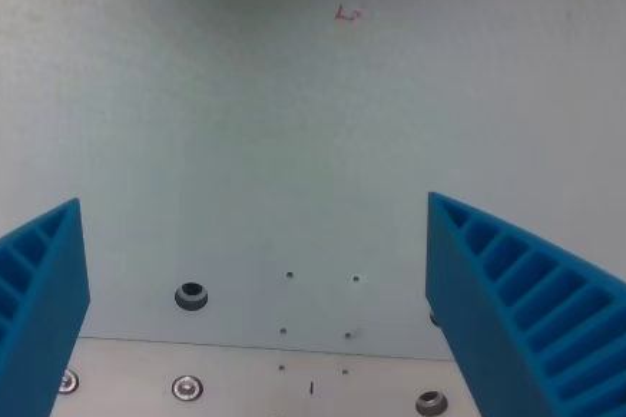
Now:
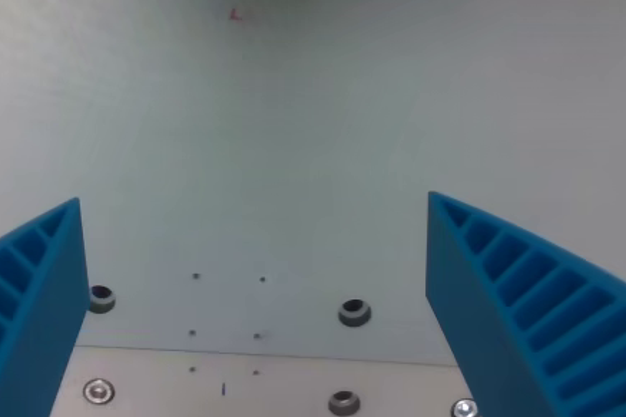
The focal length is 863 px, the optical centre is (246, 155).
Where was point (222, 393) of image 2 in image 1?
[310, 392]
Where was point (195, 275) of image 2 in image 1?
[287, 274]
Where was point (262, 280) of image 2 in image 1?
[355, 281]
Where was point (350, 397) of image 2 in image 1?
[436, 397]
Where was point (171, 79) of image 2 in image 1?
[273, 77]
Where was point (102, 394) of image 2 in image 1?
[190, 391]
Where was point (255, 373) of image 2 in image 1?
[344, 372]
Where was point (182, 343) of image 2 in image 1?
[273, 341]
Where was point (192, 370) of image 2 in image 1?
[281, 368]
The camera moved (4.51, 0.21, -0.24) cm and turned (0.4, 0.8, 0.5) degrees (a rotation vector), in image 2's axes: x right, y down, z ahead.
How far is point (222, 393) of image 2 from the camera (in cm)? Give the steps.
Same point in image 1: (310, 392)
Lens distortion: small
Corrected for the turn = (310, 392) rotated by (-0.4, -0.8, -0.5) degrees = (300, 398)
Shift in x = 300 - 222 = 78 px
Pixels from centre = 300 - 246 = 54 px
Depth = (focal length * move right - pixels from centre * move ahead) / shift = (863 * 4.51 - 54 * (-0.24)) / 78 = (3892.13 - (-12.96)) / 78 = 3905.09 / 78 = 50.1 cm
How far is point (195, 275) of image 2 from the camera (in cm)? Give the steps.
Same point in image 1: (287, 274)
Lens distortion: small
Corrected for the turn = (287, 274) rotated by (-0.4, -0.8, -0.5) degrees = (276, 280)
Shift in x = 276 - 195 = 81 px
Pixels from centre = 276 - 246 = 30 px
Depth = (focal length * move right - pixels from centre * move ahead) / shift = (863 * 4.51 - 30 * (-0.24)) / 81 = (3892.13 - (-7.2)) / 81 = 3899.33 / 81 = 48.1 cm
